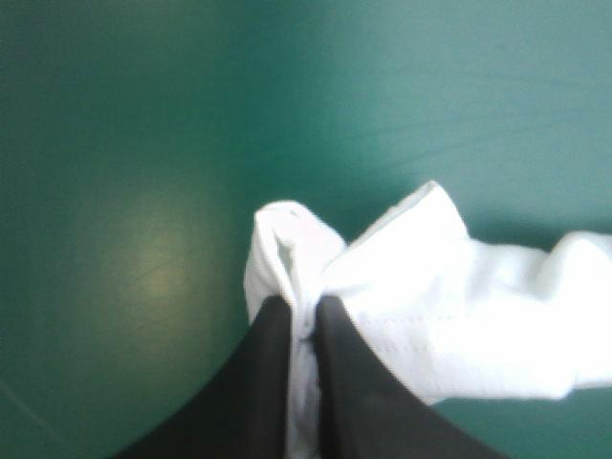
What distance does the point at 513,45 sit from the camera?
17.7 centimetres

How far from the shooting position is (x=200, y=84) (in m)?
0.192

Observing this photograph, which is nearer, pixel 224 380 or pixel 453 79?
pixel 224 380

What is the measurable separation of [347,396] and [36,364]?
192 mm

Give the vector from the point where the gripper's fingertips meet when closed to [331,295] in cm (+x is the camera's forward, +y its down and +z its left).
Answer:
(0.2, -0.8, -0.6)

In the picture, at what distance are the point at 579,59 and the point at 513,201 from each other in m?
0.056

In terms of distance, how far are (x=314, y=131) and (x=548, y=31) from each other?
9.3cm

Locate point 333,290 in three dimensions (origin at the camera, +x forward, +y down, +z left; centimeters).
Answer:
(12.0, 2.1, -0.8)

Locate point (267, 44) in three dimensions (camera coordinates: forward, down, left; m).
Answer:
(0.188, -0.064, 0.014)

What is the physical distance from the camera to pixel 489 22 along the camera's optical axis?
177mm

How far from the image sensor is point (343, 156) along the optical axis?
7.44 inches

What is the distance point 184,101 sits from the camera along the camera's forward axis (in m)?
0.194

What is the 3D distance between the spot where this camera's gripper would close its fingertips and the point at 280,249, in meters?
0.022

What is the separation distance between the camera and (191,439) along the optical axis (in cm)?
6.2

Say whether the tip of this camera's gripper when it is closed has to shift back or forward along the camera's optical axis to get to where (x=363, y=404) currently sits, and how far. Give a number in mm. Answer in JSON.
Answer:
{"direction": "back", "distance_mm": 48}

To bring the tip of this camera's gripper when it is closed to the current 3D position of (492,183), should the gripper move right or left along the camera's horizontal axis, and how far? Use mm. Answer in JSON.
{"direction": "right", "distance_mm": 72}

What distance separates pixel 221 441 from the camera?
62 mm

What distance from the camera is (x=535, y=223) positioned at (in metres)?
0.183

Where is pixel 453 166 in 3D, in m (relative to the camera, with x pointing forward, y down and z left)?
(0.185, -0.015, -0.059)

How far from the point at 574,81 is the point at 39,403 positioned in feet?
0.850

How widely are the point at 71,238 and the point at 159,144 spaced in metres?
0.057

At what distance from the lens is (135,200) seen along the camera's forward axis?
0.201 m

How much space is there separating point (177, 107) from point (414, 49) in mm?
97

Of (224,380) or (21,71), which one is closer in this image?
(224,380)

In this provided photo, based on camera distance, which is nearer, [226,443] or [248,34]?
[226,443]
